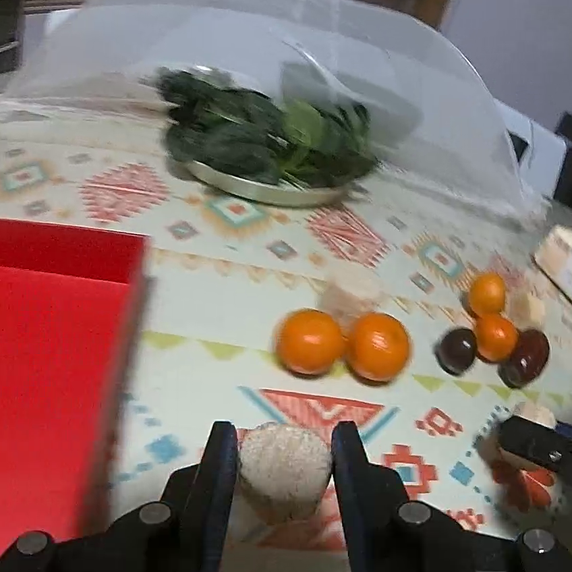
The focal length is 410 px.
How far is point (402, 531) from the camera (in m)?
0.072
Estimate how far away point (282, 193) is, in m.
0.316
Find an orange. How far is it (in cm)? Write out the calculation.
Position in the image: (380, 345)
Edges: (374, 381), (384, 313)
Size in pixels = √((384 - 374)² + (381 - 313)²) = 69 px
Actual size ≈ 3.6 cm
Distance from the camera = focal length · actual size / size in pixels = 410 · 3.6 / 69 = 21.4 cm
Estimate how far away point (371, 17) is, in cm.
42.5
